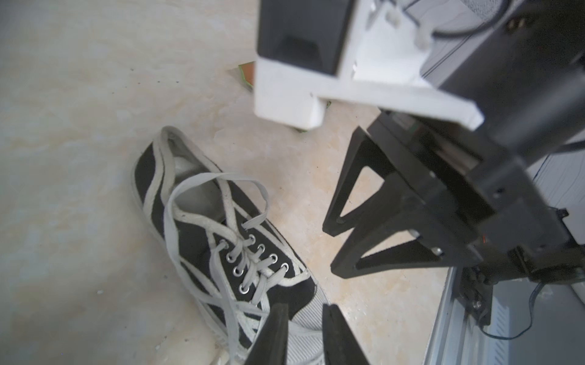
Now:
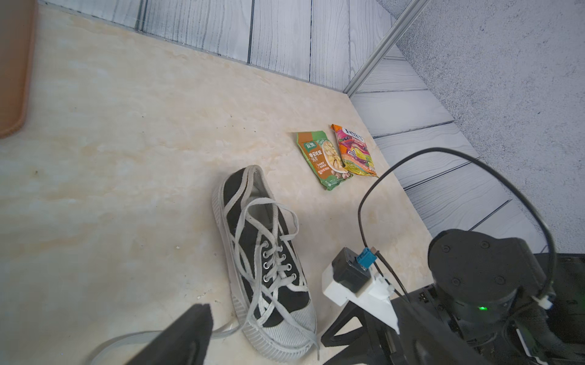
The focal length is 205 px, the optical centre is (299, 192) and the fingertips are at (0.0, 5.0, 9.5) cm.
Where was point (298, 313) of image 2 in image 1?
[305, 311]
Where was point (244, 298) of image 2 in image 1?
[220, 327]
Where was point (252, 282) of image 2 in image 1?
[221, 305]
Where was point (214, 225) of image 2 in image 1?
[150, 237]
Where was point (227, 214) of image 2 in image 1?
[151, 219]
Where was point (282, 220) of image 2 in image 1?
[242, 197]
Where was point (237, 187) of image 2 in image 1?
[152, 173]
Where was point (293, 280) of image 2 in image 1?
[285, 273]
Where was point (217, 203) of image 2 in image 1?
[137, 205]
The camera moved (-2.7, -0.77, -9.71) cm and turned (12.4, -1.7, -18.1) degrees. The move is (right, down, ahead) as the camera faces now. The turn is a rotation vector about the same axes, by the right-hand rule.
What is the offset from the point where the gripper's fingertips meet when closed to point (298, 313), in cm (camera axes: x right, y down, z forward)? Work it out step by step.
Same point in image 1: (305, 311)
Lens distortion: small
With the camera's turn undone = (305, 311) rotated by (-12.4, 1.7, 18.1) degrees = (261, 375)
Parallax in y = 375 - 313 = 62 px
Pixels from centre = 375 - 192 = 183 px
Depth = (focal length * move down - pixels from centre * move ahead) / parallax = (205 * (-0.77) - 183 * (-9.71)) / 62 = (-157.85 - (-1776.93)) / 62 = 1619.08 / 62 = 26.1 cm
Right of the camera ≈ -0.2 cm
Down from the camera ≈ 14.3 cm
From the fingertips = (right, down, depth) - fingertips = (-0.2, 14.3, 26.1) - (0.0, 5.0, 9.5) = (-0.2, 9.3, 16.6) cm
Between the fingers? no
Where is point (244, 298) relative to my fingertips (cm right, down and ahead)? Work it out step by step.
Same point in image 1: (220, 327)
Lens distortion: small
With the camera's turn undone = (220, 327) rotated by (-12.4, 1.7, 18.1) degrees = (162, 360)
Parallax in x = 162 - 244 = -82 px
Pixels from centre = 162 - 299 = -137 px
Depth = (focal length * move right - pixels from centre * move ahead) / parallax = (205 * (-2.7) - (-137) * (-9.71)) / (-82) = (-553.5 - 1330.27) / (-82) = -1883.77 / (-82) = 23.0 cm
Right of the camera ≈ -6.2 cm
Down from the camera ≈ 11.1 cm
From the fingertips = (right, down, depth) - fingertips = (-6.2, 11.1, 23.0) - (0.0, 5.0, 9.5) = (-6.2, 6.1, 13.5) cm
Between the fingers? no
